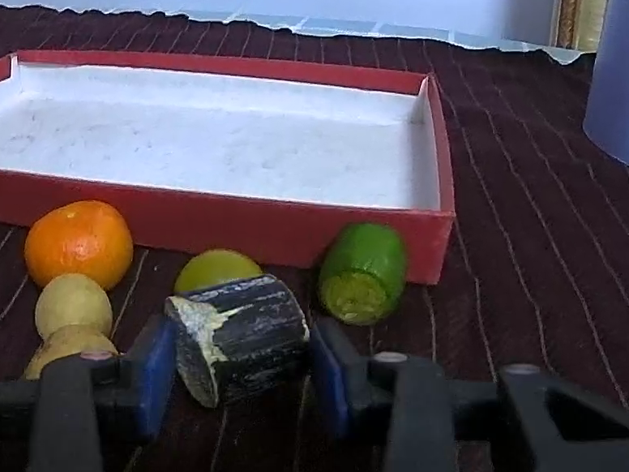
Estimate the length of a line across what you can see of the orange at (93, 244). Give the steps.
True span: about 4.2 cm
Opposite edges: (25, 241), (132, 246)
Span in pixels = sqrt((132 - 25)^2 + (246 - 241)^2) = 107 px
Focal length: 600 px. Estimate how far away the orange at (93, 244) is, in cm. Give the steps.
Depth = focal length * true span / span in pixels = 600 * 4.2 / 107 = 23.6 cm
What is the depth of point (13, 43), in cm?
61.4
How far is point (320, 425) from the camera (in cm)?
16.8
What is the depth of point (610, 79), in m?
0.356
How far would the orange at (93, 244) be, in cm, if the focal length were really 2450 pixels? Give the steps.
Depth = focal length * true span / span in pixels = 2450 * 4.2 / 107 = 96.2 cm
